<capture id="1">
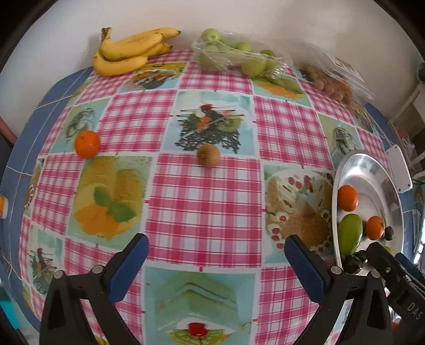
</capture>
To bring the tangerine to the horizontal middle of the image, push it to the left.
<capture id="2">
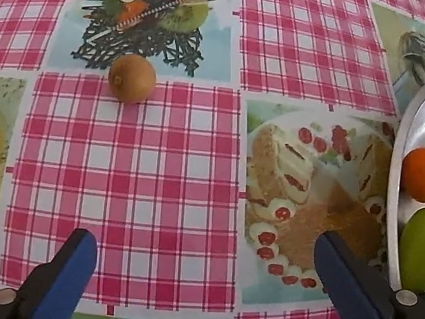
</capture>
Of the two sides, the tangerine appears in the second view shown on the right.
